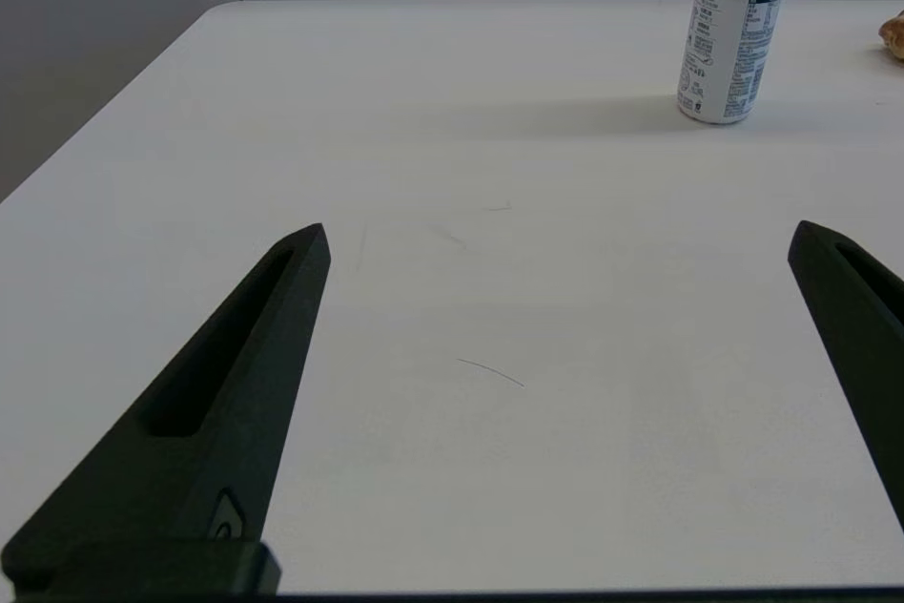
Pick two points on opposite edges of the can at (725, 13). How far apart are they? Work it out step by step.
Real size ≈ 4.9 cm
Endpoints: (692, 7), (775, 24)
Size in pixels = sqrt((775 - 692)^2 + (24 - 7)^2) = 85 px
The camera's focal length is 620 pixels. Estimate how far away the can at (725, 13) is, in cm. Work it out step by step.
Distance from the camera = focal length * real size / size in pixels = 620 * 4.9 / 85 = 35.7 cm
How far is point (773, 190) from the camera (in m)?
0.341
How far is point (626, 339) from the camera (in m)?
0.259
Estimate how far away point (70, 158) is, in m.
0.371
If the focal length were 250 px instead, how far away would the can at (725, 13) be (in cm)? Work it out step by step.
Distance from the camera = focal length * real size / size in pixels = 250 * 4.9 / 85 = 14.4 cm
